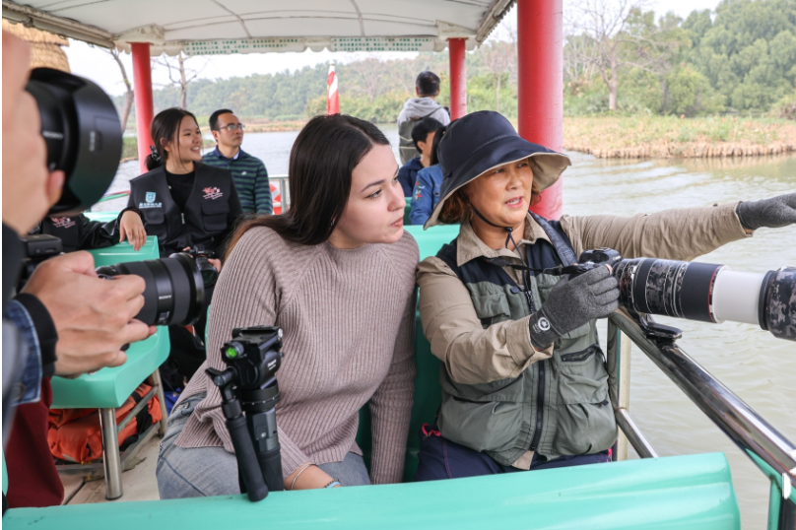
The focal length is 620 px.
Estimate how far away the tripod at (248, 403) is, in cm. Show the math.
Opposite edges: (248, 326), (251, 501)
True size: about 24.8 cm
Apparent size = sqrt((251 - 248)^2 + (501 - 326)^2) = 175 px
Depth = focal length * true size / apparent size = 620 * 24.8 / 175 = 87.9 cm
